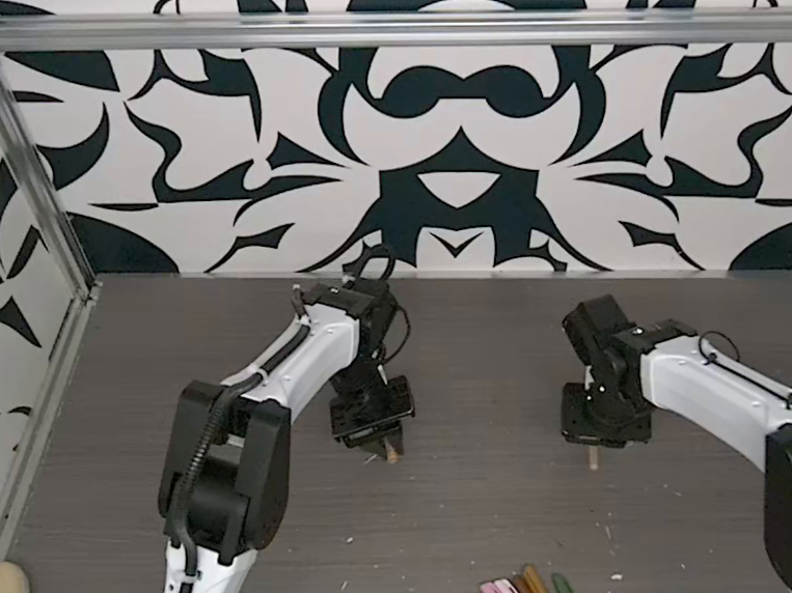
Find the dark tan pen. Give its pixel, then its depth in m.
(537, 584), 0.905 m
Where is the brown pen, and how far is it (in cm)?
(517, 581), 90.8 cm
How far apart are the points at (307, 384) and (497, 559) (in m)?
0.37
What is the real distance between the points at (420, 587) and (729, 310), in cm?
68.2
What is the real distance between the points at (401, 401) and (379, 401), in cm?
2.8
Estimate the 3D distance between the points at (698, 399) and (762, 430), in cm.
7.8
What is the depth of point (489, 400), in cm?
106.9
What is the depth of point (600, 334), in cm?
81.2
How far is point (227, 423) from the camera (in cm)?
67.0
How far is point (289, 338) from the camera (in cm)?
73.2
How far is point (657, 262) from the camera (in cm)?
126.3
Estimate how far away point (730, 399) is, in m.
0.64
